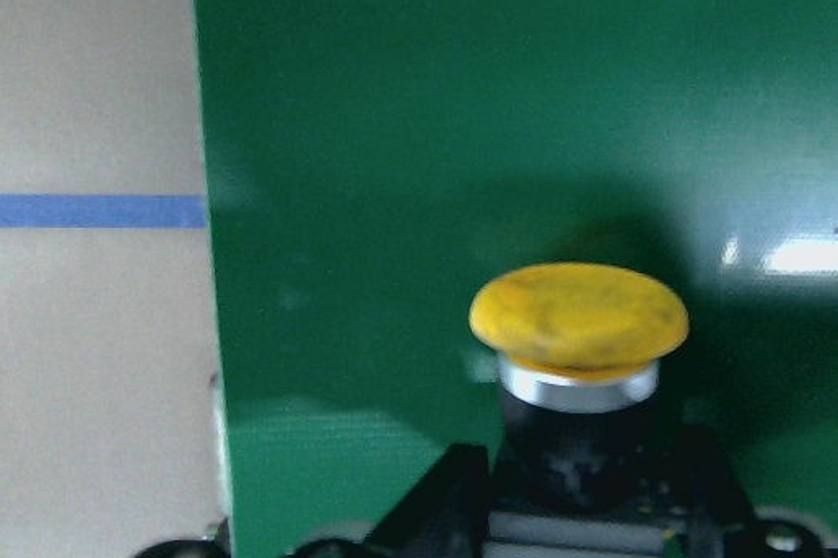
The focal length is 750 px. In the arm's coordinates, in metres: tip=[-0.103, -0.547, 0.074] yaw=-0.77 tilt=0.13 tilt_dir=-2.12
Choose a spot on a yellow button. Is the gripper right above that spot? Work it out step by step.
Yellow button: at (584, 321)
Spot straight below the gripper: (579, 465)
Gap right in the picture ≈ -0.001 m
Gap up in the picture ≈ 0.041 m
Picture right, in the arm's axes = (cos(yaw), sin(yaw)) = (cos(-0.77), sin(-0.77)) = (0.718, -0.696)
Picture up, in the arm's axes = (-sin(yaw), cos(yaw)) = (0.696, 0.718)
Move = gap right * picture right + gap up * picture up = -0.001 * (0.718, -0.696) + 0.041 * (0.696, 0.718) = (0.028, 0.030) m
New position = tip + move = (-0.103, -0.547) + (0.028, 0.030) = (-0.075, -0.517) m
Length of the move = sqrt(0.028^2 + 0.030^2) = 0.041 m
Lined up (within 0.02 m)? 0.041 >= 0.02, so no
